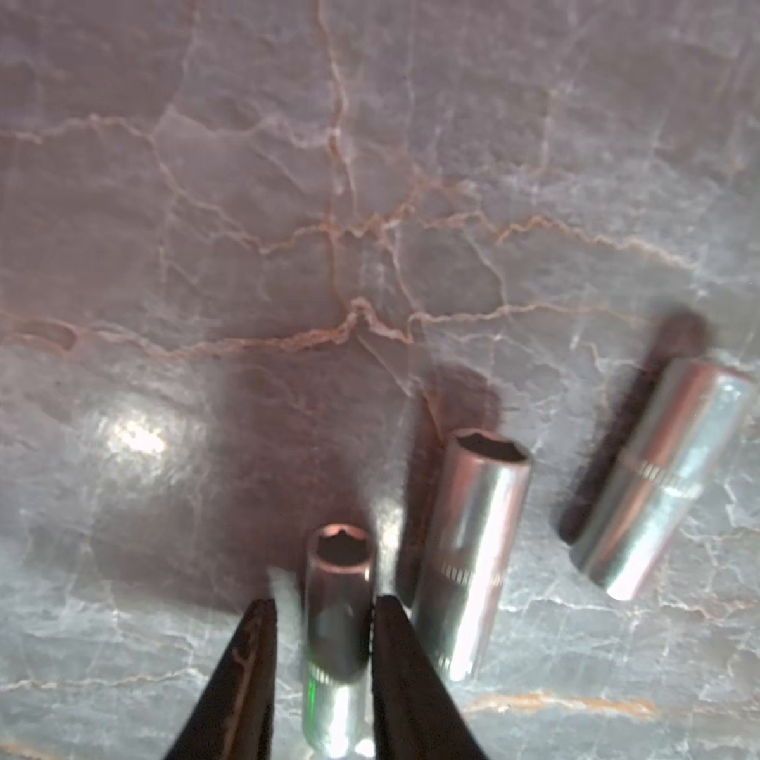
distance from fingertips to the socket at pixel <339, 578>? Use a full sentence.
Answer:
The Euclidean distance from the gripper fingertips to the socket at pixel <339, 578> is 18mm.
